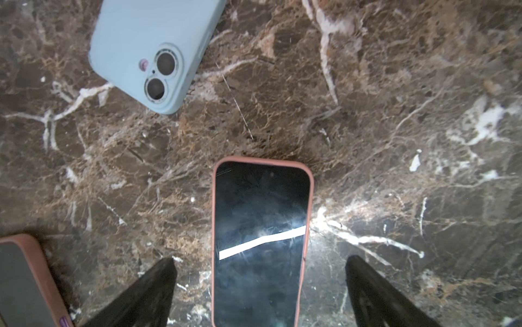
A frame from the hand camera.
- Someone wants to drag the pink phone case seen at 240,159 to the light-blue phone. Do they drag it right or left in the picture?
A) right B) left
- B)
- Tell me if the pink phone case seen at 240,159 is up or down from the light-blue phone in this photo.
A) down B) up
- A)
- gripper goes 200 millimetres forward, fingertips past the light-blue phone?
A) Yes B) No
- A)
